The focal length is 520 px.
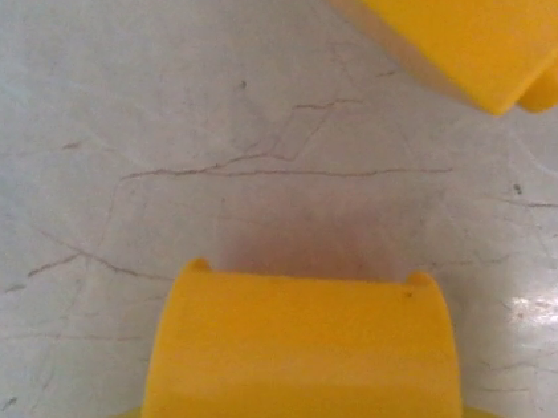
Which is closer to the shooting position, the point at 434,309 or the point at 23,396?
the point at 434,309

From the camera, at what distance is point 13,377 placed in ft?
0.30

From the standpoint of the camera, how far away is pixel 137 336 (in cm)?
8.8

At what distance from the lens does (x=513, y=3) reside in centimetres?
4.1

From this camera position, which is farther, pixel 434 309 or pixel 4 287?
pixel 4 287

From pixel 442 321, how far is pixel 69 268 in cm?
5.8

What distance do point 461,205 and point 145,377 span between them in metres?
0.06

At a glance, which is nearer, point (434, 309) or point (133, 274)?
point (434, 309)

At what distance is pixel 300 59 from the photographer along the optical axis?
0.07 m

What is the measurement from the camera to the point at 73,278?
0.09m

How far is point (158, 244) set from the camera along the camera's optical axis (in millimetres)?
82

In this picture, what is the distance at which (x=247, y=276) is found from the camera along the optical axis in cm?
7.0

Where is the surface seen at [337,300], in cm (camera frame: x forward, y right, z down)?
(6.5, 0.7, 1.1)

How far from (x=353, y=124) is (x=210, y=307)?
0.03m

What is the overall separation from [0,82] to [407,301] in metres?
0.07

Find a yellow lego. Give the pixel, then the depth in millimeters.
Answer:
(300, 386), 57 millimeters

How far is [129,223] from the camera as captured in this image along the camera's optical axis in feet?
0.27

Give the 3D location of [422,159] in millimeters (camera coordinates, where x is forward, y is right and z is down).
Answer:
(76, 21, -7)
